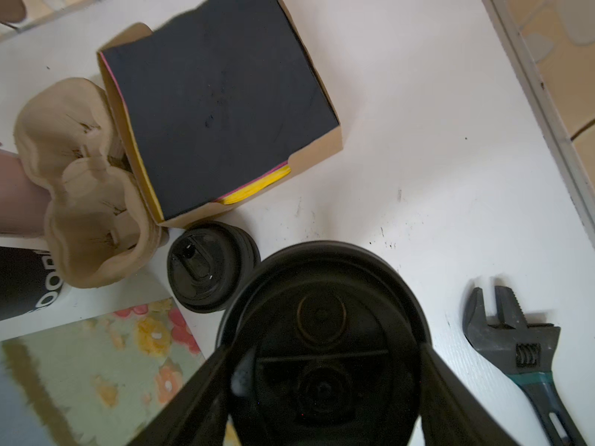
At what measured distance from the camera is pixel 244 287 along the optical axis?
92 mm

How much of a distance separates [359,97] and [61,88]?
333mm

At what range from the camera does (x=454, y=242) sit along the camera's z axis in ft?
0.846

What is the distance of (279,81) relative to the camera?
0.258 metres

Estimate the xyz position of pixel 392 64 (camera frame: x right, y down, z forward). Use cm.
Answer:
(11.8, -18.2, 29.5)

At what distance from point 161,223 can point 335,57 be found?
0.272 metres

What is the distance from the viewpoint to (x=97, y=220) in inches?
12.21

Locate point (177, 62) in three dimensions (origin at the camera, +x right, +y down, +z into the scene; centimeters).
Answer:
(-13.2, -16.7, 29.0)

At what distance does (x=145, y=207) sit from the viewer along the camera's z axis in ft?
0.878

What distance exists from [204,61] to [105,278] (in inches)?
9.28

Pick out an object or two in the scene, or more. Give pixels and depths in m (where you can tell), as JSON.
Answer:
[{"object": "dark sheet", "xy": [221, 101], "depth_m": 0.273}, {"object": "black paper cup", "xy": [322, 320]}]

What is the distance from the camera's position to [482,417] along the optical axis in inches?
2.38

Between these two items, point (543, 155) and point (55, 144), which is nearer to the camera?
point (543, 155)

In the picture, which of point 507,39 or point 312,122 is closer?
point 312,122

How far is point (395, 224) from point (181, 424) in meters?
0.253

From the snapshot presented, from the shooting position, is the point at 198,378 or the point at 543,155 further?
the point at 543,155

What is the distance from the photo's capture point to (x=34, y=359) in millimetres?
176

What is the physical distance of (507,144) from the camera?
25.9 centimetres
